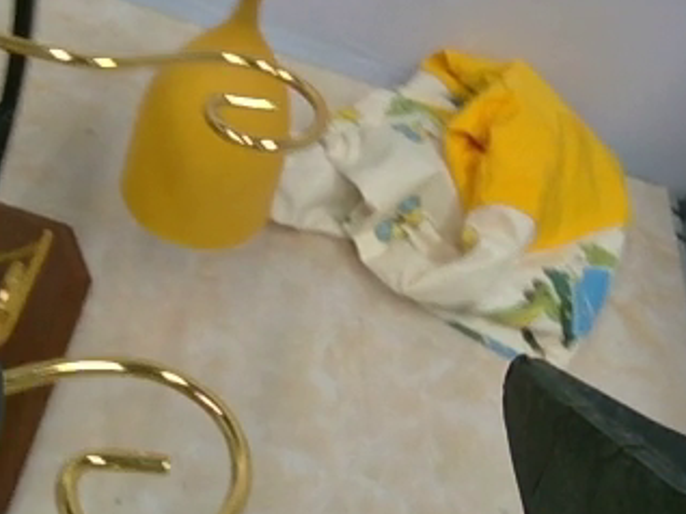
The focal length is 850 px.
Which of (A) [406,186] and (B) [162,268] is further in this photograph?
(A) [406,186]

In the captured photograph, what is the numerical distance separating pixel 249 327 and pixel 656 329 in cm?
33.2

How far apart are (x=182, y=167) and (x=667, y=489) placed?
33.1 centimetres

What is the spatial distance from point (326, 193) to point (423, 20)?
0.661ft

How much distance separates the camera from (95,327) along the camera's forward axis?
497 mm

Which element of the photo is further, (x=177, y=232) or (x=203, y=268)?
(x=203, y=268)

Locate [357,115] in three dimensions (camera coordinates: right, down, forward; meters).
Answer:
(0.009, -0.104, 0.625)

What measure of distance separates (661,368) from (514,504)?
18.8 cm

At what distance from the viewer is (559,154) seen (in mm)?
600

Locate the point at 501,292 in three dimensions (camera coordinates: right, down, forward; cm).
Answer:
(10.5, 2.4, 57.6)

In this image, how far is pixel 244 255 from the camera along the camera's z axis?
567mm

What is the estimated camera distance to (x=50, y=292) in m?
0.484

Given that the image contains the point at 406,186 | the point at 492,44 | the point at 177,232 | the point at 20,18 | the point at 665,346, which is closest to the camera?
the point at 20,18

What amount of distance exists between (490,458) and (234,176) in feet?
0.875

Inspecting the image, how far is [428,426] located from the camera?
1.787 feet

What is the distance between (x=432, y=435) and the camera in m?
0.543

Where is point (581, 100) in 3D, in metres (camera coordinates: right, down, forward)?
(0.204, -0.135, 0.746)

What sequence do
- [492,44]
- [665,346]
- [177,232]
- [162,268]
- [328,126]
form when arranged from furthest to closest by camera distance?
[492,44]
[665,346]
[328,126]
[162,268]
[177,232]

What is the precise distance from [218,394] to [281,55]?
0.324 m

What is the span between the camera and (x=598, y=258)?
2.037 ft

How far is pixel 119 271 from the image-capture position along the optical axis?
0.525 metres

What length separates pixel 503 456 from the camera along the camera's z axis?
1.817 feet

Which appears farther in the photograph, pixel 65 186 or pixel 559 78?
pixel 559 78
